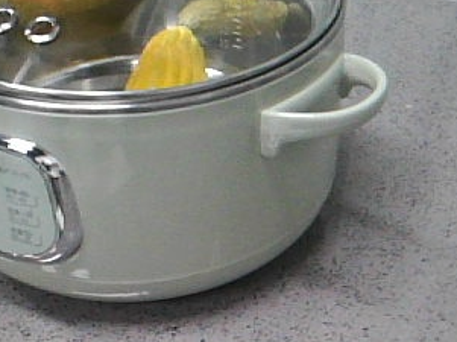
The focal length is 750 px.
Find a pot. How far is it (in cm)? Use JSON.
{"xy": [129, 108], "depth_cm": 32.0}
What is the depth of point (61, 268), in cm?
38.2
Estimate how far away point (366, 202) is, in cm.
48.6
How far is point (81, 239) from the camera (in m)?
0.365
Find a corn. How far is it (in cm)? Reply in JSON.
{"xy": [173, 57], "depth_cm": 45.6}
